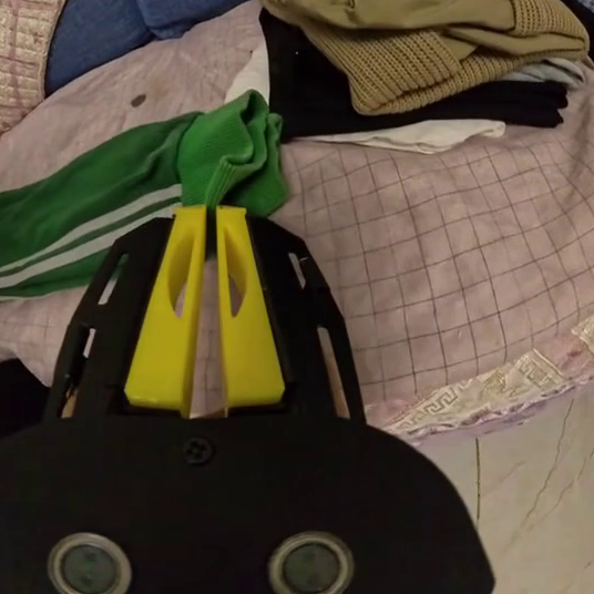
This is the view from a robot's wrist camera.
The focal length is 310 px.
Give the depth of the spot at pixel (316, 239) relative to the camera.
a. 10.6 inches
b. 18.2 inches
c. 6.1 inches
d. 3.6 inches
a

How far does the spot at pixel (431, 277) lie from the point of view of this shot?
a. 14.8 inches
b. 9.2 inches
b

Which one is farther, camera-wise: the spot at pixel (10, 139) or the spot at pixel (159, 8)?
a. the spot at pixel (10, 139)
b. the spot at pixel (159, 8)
a

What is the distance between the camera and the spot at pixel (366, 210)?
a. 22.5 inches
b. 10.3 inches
b

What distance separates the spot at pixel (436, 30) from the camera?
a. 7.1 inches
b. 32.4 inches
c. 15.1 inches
a

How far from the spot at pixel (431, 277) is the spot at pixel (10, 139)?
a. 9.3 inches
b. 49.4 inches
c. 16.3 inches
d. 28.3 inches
b

